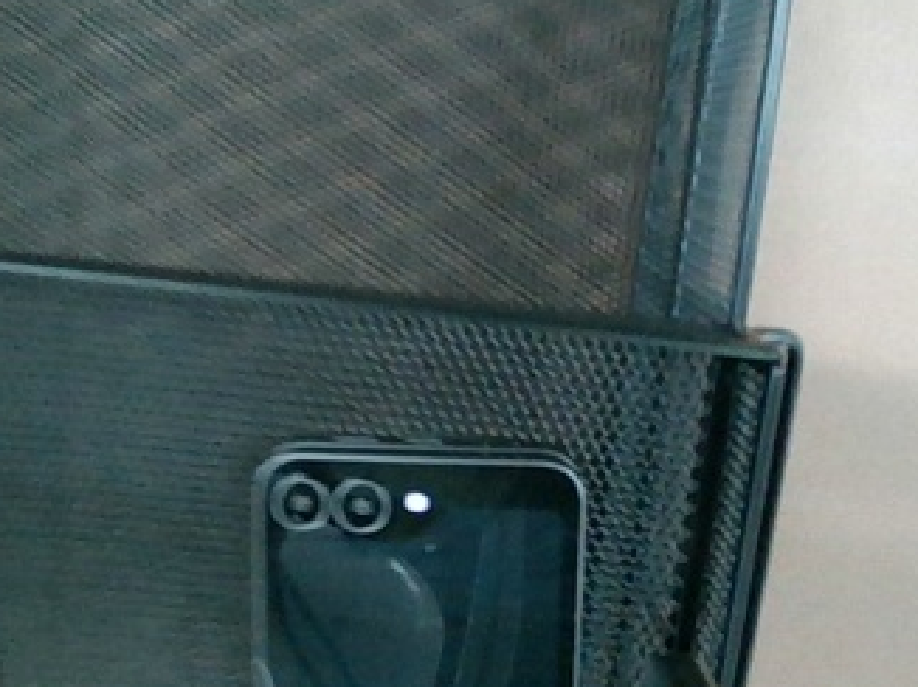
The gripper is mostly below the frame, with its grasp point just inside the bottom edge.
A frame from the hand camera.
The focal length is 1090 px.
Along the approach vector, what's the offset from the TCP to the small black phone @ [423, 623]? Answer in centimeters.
The small black phone @ [423, 623]: 7.3 centimeters.
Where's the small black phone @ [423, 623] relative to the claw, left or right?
Right, as far as I can tell.
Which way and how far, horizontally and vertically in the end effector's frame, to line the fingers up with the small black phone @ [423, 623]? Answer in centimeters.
It's 1.6 centimeters right and 2.4 centimeters down.
